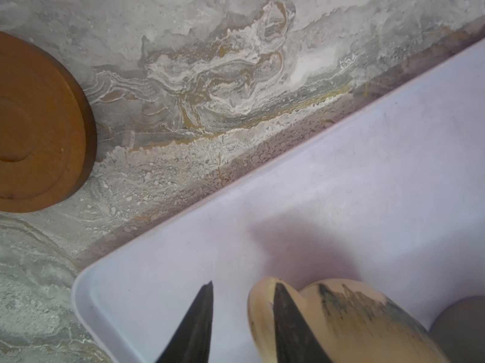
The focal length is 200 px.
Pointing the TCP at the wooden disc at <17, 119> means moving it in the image up.
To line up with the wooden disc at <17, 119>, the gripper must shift left.
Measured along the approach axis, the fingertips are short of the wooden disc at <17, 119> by 7.4 centimeters.
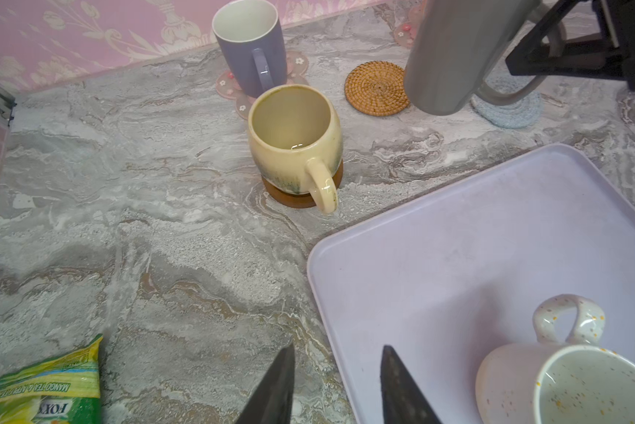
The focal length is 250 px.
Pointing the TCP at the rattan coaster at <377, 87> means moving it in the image up.
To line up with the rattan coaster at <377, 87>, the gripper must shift right.
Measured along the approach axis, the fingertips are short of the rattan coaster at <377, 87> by 36.7 centimeters.
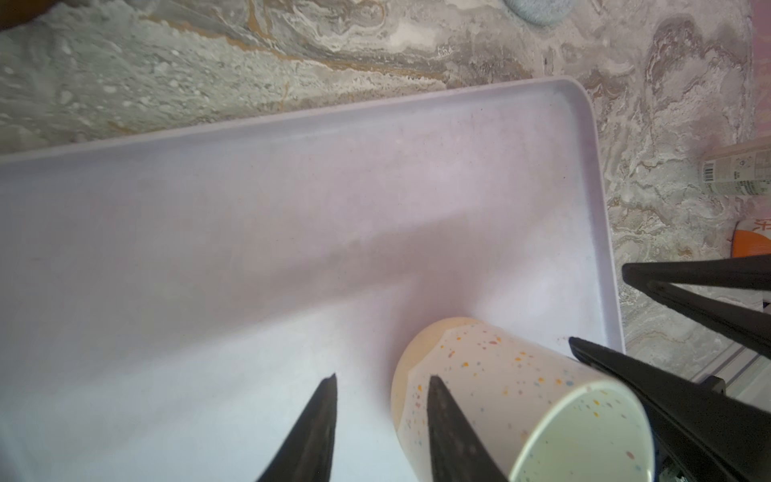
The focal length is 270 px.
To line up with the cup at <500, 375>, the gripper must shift right.
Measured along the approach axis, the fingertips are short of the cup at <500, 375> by 1.2 centimeters.
